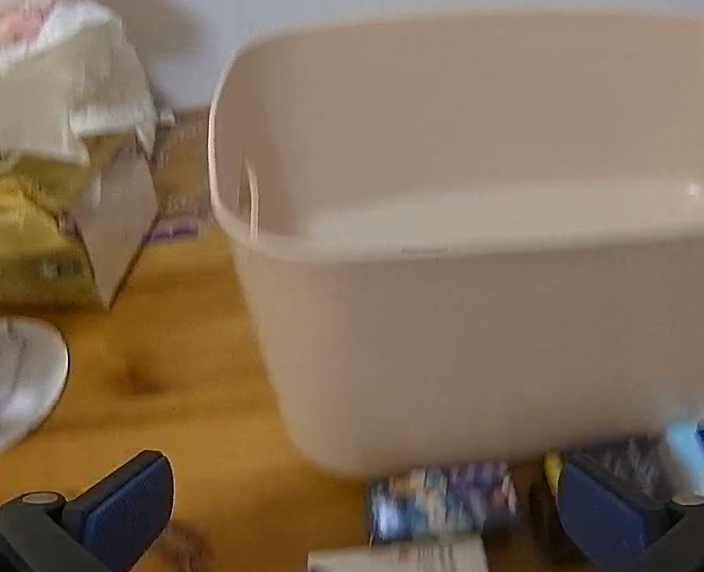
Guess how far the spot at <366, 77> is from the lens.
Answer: I'd estimate 0.334 m.
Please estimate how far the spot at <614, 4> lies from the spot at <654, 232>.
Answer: roughly 0.462 m
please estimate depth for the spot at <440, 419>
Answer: 0.211 m from the camera.
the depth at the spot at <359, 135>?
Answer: Looks like 0.353 m.
